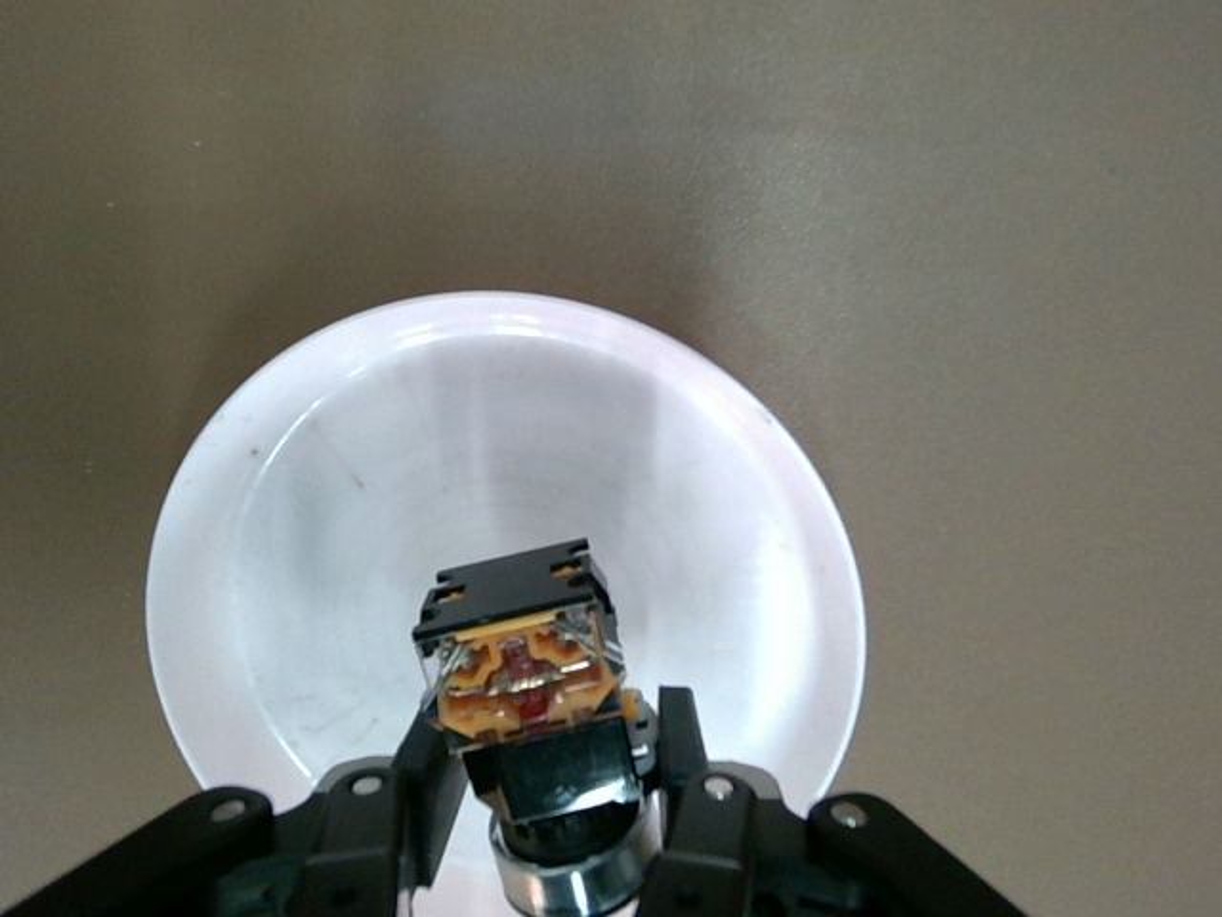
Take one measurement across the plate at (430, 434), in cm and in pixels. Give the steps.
True span ≈ 17.6 cm
Edges: (151, 550), (850, 552)
Apparent span = sqrt((850 - 151)^2 + (552 - 550)^2) = 699 px
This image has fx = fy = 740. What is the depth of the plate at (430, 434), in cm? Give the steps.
Distance = focal length * true span / apparent span = 740 * 17.6 / 699 = 18.6 cm
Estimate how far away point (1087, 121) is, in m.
0.171
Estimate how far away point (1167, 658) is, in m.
0.203
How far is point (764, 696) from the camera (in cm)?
20.3
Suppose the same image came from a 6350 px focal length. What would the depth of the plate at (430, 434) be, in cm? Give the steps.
Distance = focal length * true span / apparent span = 6350 * 17.6 / 699 = 159.9 cm
